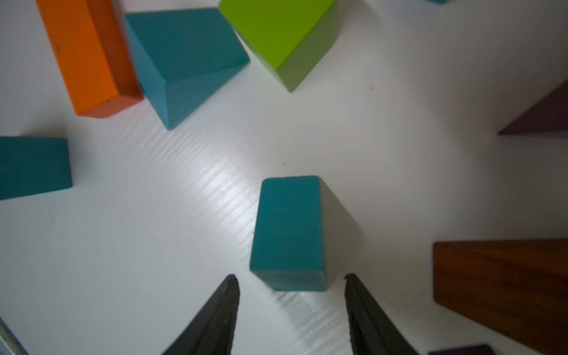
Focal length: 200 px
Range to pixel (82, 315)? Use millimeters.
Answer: approx. 134 mm
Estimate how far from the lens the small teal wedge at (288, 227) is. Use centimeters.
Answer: approx. 8.7 cm
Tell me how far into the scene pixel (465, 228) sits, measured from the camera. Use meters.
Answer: approx. 0.094 m
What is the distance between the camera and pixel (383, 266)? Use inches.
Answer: approx. 4.0 in
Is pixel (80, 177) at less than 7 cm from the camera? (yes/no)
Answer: no
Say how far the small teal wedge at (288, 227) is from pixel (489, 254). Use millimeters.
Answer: approx. 81 mm
